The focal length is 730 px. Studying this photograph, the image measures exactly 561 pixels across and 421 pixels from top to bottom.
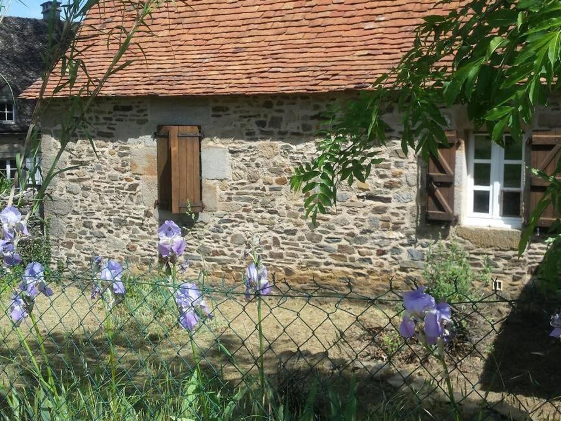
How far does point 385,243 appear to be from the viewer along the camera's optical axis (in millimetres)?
8937

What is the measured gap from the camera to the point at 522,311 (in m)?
7.86

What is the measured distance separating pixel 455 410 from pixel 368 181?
6645 mm

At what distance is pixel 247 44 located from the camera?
32.2 ft

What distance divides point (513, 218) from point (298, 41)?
3.51m

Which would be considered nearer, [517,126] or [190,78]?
[517,126]

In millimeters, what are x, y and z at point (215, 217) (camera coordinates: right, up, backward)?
(-872, -88, -9913)

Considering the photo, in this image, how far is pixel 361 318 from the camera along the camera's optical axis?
8.38 m

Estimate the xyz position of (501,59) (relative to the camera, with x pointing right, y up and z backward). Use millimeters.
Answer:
(862, 587, -2835)

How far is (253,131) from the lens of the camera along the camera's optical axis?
9463 mm

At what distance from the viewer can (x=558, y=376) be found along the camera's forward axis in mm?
6117

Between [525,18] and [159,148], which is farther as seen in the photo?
[159,148]

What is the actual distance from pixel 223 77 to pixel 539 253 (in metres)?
4.45

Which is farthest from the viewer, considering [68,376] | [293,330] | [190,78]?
[190,78]

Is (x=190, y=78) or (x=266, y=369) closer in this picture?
(x=266, y=369)

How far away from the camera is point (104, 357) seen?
6.85 metres

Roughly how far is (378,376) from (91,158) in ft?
20.5

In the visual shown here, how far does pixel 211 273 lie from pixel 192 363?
3.96m

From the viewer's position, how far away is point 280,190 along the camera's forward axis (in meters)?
9.42

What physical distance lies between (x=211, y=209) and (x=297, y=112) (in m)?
1.82

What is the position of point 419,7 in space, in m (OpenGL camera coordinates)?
(1.69, 2.47, -8.87)

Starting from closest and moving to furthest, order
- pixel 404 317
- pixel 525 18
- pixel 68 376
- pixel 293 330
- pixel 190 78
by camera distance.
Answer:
pixel 404 317 < pixel 525 18 < pixel 68 376 < pixel 293 330 < pixel 190 78

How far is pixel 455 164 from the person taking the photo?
8419 millimetres
